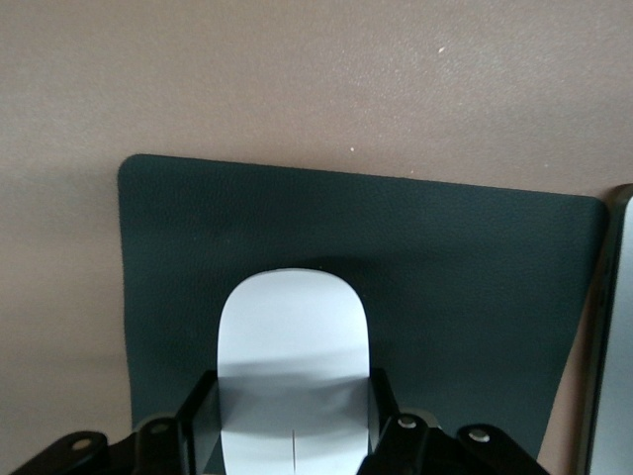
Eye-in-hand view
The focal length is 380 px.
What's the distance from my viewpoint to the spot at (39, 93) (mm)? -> Roughly 154 mm.
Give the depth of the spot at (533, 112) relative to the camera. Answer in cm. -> Roughly 15.2 cm.
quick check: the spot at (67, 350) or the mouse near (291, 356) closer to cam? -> The mouse near (291, 356).
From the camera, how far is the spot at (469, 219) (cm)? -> Roughly 16.4 cm.
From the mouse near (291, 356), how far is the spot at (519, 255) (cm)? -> Roughly 10.8 cm.
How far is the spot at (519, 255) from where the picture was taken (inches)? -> Roughly 6.6 in.
